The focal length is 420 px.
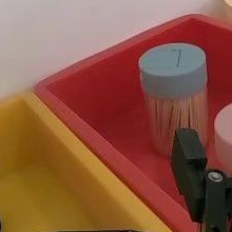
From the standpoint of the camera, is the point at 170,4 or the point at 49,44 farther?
the point at 170,4

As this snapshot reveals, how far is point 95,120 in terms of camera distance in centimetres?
38.6

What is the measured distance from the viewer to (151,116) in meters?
0.343

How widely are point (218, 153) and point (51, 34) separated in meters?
0.168

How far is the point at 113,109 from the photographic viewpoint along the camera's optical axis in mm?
395

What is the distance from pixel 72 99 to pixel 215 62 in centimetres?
13.9

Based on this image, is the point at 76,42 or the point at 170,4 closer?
the point at 76,42

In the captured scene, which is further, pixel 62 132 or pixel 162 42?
pixel 162 42

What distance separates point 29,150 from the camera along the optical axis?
1.168 feet

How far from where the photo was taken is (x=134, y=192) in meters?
0.243

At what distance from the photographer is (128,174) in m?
0.250

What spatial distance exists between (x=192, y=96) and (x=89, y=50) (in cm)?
10.4

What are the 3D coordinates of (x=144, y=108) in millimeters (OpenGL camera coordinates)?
(26, 8, -410)

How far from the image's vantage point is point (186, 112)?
0.328 m

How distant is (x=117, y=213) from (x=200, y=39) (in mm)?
222

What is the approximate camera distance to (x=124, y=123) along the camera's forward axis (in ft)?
1.299

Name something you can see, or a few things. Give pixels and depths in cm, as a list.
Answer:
- yellow bin (42, 187): 34.0 cm

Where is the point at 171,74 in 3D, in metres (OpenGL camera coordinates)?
(0.040, 0.031, -0.310)
